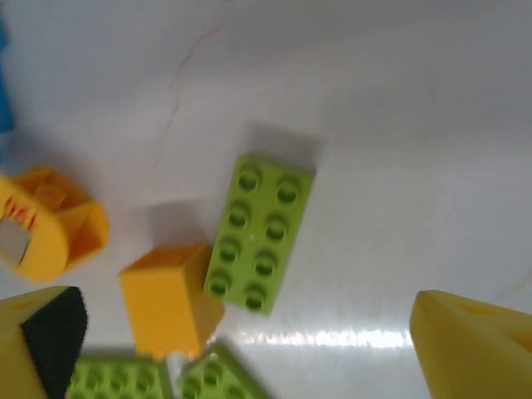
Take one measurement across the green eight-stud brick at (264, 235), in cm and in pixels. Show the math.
True size ~ 3.2 cm
Endpoints: (220, 222), (293, 244)
Size in pixels = sqrt((293 - 220)**2 + (244 - 222)**2) = 76 px
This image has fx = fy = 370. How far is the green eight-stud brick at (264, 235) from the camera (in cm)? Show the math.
Distance from the camera = focal length * true size / size in pixels = 370 * 3.2 / 76 = 15.6 cm
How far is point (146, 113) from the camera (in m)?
0.18
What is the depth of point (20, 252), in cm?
17.1
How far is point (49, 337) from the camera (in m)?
0.08
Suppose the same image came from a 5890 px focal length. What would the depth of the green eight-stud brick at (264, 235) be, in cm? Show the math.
Distance from the camera = focal length * true size / size in pixels = 5890 * 3.2 / 76 = 248.0 cm
